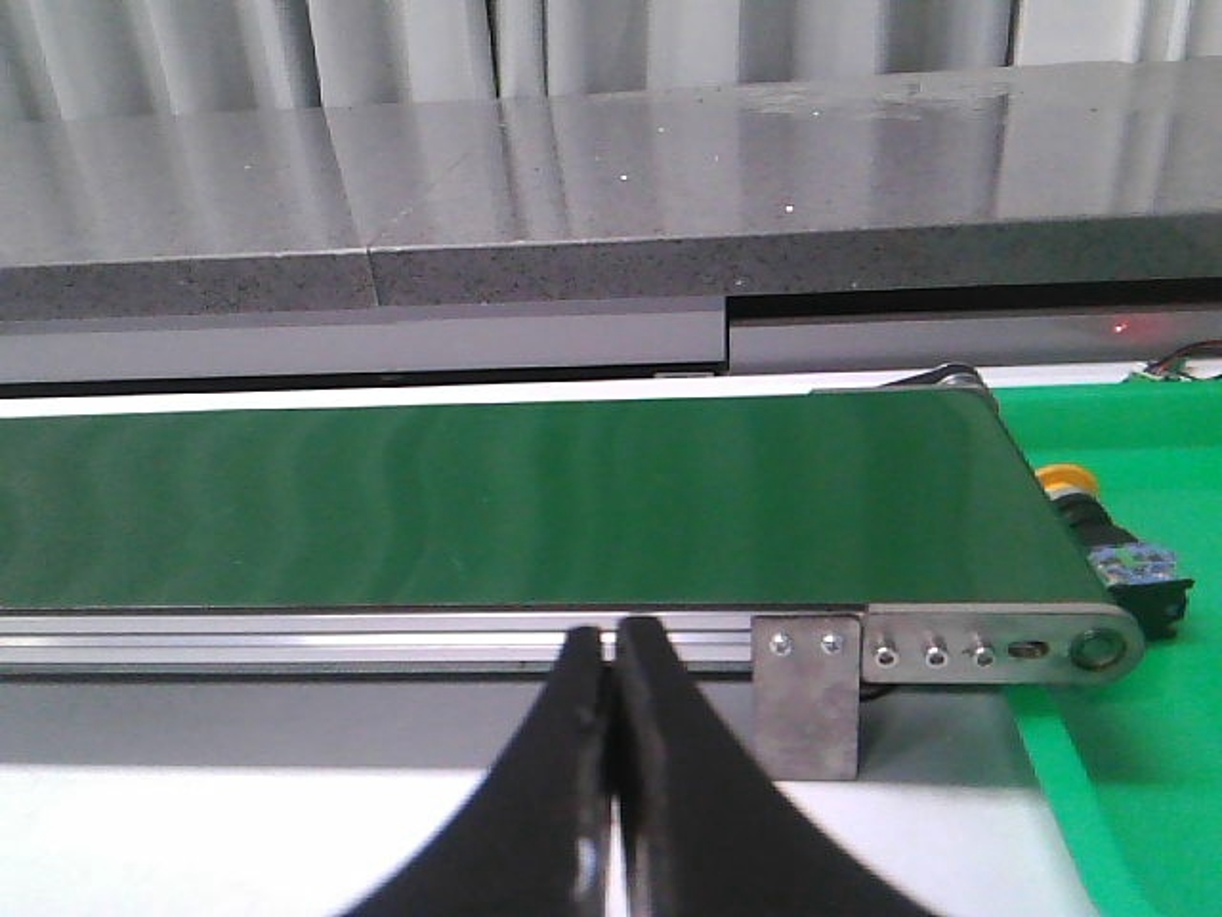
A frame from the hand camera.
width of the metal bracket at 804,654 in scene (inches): 1.3
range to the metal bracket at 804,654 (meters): 0.290
